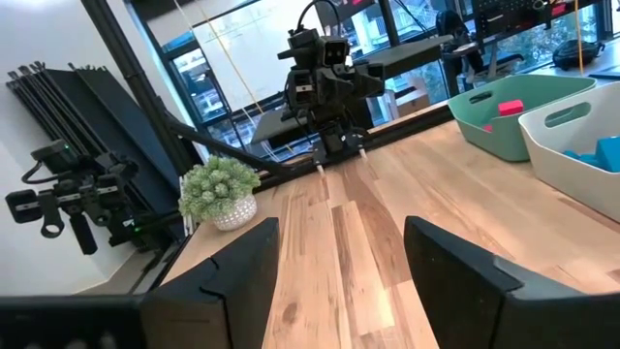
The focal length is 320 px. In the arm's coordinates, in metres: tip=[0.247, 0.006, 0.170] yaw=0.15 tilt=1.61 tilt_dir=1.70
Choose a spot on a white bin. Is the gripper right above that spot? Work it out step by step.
White bin: pixel (565, 126)
Spot straight below the gripper: below the picture
Gap right in the picture ≈ 0.291 m
Gap up in the picture ≈ 0.310 m
Picture right, in the arm's axes = (cos(yaw), sin(yaw)) = (cos(0.15), sin(0.15)) = (0.989, 0.149)
Picture up, in the arm's axes = (-sin(yaw), cos(yaw)) = (-0.149, 0.989)
Move = gap right × picture right + gap up × picture up = 0.291 × (0.989, 0.149) + 0.310 × (-0.149, 0.989) = (0.242, 0.350) m
Target = tip + move = (0.247, 0.006) + (0.242, 0.350) = (0.489, 0.356) m
Length of the move = √(0.242² + 0.350²) = 0.426 m
Lined up (within 0.02 m)? 0.426 ≥ 0.02, so no
